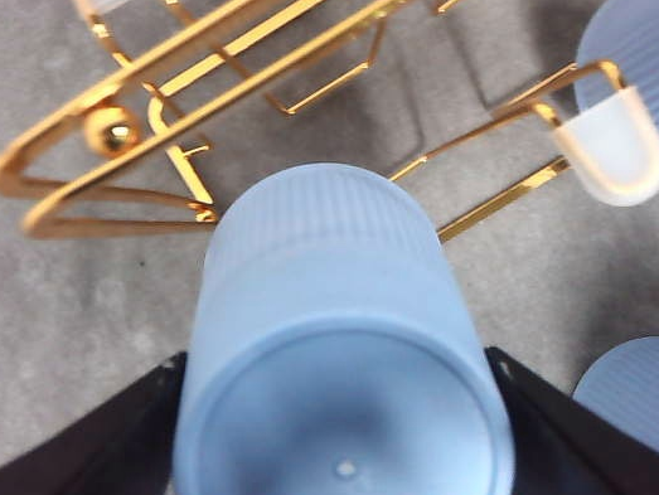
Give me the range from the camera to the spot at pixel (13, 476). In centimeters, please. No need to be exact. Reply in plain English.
The spot at pixel (13, 476) appears at a camera distance of 8 centimeters.
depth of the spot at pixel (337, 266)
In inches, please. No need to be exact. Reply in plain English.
The depth of the spot at pixel (337, 266) is 4 inches.
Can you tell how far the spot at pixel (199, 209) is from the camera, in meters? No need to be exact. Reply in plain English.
From the viewpoint of this photo, the spot at pixel (199, 209) is 0.27 meters away.
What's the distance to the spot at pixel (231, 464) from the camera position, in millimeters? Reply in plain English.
The distance from the camera to the spot at pixel (231, 464) is 94 millimeters.
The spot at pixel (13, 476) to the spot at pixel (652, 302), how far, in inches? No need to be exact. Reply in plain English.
Between the spot at pixel (13, 476) and the spot at pixel (652, 302), the distance is 11 inches.
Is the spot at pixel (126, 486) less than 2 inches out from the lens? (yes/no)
No.
